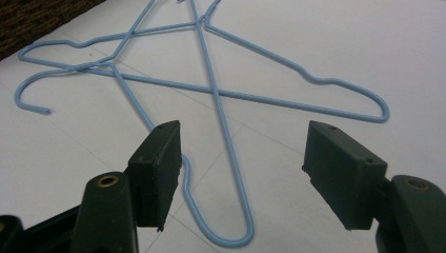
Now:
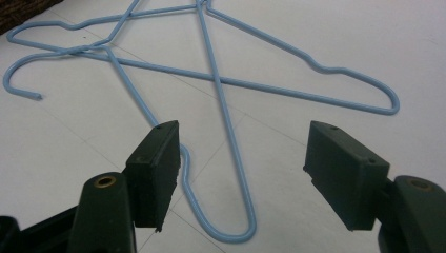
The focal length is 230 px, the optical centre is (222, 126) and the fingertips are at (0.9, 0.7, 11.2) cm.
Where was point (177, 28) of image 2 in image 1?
[177, 45]
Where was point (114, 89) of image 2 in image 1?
[118, 102]
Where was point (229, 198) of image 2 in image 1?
[228, 205]
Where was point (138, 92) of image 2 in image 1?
[141, 105]
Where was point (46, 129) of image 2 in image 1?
[55, 141]
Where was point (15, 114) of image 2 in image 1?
[25, 128]
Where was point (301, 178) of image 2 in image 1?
[297, 185]
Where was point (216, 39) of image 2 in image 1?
[214, 54]
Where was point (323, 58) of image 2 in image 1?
[316, 70]
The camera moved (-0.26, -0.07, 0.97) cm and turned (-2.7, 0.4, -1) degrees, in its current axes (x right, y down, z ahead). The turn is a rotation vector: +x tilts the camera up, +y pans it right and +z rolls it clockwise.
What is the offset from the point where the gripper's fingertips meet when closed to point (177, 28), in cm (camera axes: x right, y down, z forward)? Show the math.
Same point in image 1: (177, 45)
Lens distortion: small
Corrected for the turn = (177, 45) rotated by (2.7, -0.4, 1) degrees = (176, 32)
Disparity in y = 32 − 28 = 4 px, too small to triangulate
Depth ≈ 25.2 cm
Right of the camera = (x − centre x) × depth ÷ focal length = (177 − 222) × 25.2 ÷ 230 = -4.9 cm
Down from the camera = (y − centre y) × depth ÷ focal length = (28 − 126) × 25.2 ÷ 230 = -10.7 cm
Offset = (right, down, depth) − fingertips = (-4.9, -10.7, 25.2) − (0.9, 0.7, 11.2) = (-5.8, -11.4, 14.0) cm
Is that point where the fingertips would close? no
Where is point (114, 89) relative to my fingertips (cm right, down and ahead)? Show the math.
Same point in image 1: (118, 102)
Lens distortion: small
Corrected for the turn = (118, 102) rotated by (2.7, -0.4, 1) degrees = (116, 89)
Disparity in x = 116 − 114 = 2 px, too small to triangulate
Depth ≈ 20.9 cm
Right of the camera = (x − centre x) × depth ÷ focal length = (114 − 222) × 20.9 ÷ 230 = -9.8 cm
Down from the camera = (y − centre y) × depth ÷ focal length = (89 − 126) × 20.9 ÷ 230 = -3.4 cm
Offset = (right, down, depth) − fingertips = (-9.8, -3.4, 20.9) − (0.9, 0.7, 11.2) = (-10.7, -4.1, 9.7) cm
Is that point where the fingertips would close? no
